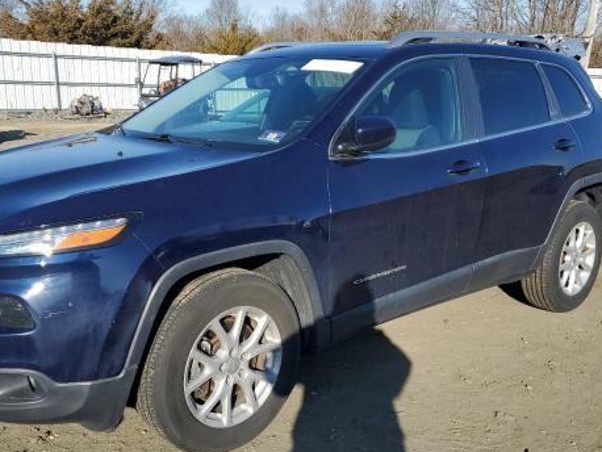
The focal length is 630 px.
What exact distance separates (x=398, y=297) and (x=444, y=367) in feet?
2.44

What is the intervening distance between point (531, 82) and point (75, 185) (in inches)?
122

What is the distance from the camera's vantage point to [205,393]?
9.11 ft

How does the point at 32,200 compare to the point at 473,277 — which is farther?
the point at 473,277

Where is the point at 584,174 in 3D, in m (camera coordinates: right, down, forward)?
(1.95, -0.36, 4.54)

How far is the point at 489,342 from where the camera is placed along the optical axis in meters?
4.26

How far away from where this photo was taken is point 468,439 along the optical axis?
10.2ft

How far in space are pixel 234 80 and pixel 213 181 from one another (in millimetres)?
1451

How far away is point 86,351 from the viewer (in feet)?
7.56

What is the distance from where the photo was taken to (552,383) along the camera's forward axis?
3741 millimetres

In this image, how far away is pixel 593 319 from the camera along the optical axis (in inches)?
186

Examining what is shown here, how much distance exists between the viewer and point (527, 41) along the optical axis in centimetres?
459

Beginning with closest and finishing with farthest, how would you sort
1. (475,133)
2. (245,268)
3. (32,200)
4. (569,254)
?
(32,200) < (245,268) < (475,133) < (569,254)

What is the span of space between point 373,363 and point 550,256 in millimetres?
1516

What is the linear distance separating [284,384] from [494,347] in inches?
70.3

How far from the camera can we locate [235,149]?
9.93 feet

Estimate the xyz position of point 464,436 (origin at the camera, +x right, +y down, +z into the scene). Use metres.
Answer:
(0.79, 1.03, 3.12)

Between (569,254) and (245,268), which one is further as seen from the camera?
(569,254)

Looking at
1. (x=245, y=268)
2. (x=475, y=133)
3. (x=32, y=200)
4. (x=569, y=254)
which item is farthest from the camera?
(x=569, y=254)

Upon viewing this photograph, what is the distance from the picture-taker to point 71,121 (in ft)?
66.1

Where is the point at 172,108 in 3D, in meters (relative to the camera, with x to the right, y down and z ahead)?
(-0.80, -0.73, 3.94)

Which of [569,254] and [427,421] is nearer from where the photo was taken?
[427,421]

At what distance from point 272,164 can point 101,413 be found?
50.3 inches
